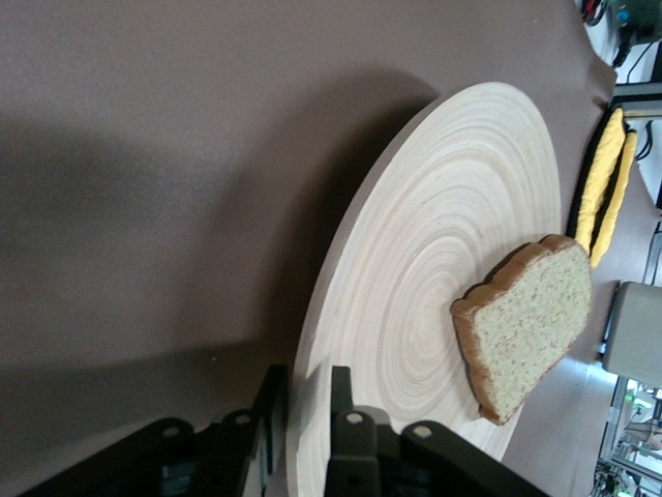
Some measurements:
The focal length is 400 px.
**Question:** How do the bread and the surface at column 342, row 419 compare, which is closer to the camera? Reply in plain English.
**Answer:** The surface at column 342, row 419, by the look of it.

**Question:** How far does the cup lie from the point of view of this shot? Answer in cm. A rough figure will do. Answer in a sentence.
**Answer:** I'd need a view that shows the cup, and this one doesn't.

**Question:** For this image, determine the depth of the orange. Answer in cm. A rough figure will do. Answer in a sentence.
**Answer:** This photo doesn't show any orange.

